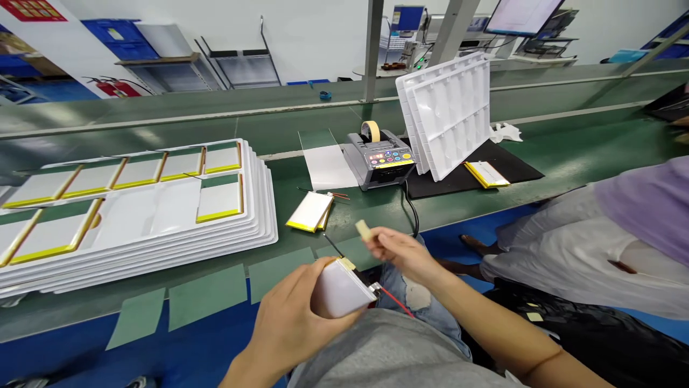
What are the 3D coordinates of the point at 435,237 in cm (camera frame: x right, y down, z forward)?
(55.9, 40.1, 113.8)

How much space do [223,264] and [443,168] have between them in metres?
0.598

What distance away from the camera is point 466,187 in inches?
18.57

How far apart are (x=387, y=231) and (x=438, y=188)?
0.980 ft

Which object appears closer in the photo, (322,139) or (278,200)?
(278,200)

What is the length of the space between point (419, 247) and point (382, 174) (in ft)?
0.705

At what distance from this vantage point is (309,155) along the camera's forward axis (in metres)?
0.548

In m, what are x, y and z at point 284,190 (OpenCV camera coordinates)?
(-0.182, -0.010, 0.453)

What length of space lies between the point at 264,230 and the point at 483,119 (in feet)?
2.561

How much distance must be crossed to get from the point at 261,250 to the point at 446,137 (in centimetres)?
57.1

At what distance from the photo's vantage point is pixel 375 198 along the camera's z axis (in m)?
0.445

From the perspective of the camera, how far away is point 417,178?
47.5 centimetres

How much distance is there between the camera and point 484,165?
49.8cm

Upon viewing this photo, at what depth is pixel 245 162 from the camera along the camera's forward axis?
0.361 metres

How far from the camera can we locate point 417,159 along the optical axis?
0.442 metres

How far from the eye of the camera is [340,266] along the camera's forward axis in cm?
18.3

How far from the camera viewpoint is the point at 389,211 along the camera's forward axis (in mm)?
420

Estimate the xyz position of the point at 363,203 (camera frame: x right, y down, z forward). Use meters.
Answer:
(0.029, 0.036, 0.432)

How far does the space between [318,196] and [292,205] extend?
0.077 meters
